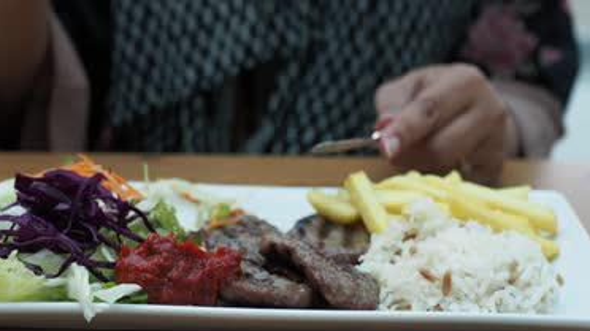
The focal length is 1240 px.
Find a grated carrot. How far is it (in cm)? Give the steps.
Location: (108, 176)
Opposite edges: (45, 170), (143, 195)
Size in the image = √((143 - 45)² + (195 - 170)²) = 101 px
True size ≈ 5.2 cm
Depth = focal length × true size / size in the image = 1240 × 5.2 / 101 = 63.8 cm
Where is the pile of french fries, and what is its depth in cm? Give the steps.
Location: (444, 197)
Opposite edges: (308, 194), (555, 216)
Size in the image = √((555 - 308)² + (216 - 194)²) = 248 px
True size ≈ 12.6 cm
Depth = focal length × true size / size in the image = 1240 × 12.6 / 248 = 63.0 cm
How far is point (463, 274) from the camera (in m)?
0.547
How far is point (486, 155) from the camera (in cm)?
75.8
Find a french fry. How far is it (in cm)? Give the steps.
Location: (497, 220)
Opposite edges: (449, 197), (557, 249)
Size in the image = √((557 - 449)² + (249 - 197)²) = 120 px
True size ≈ 5.9 cm
Depth = focal length × true size / size in the image = 1240 × 5.9 / 120 = 61.0 cm
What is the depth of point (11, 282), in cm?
51.9
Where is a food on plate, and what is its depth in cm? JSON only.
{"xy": [241, 246], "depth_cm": 58.8}
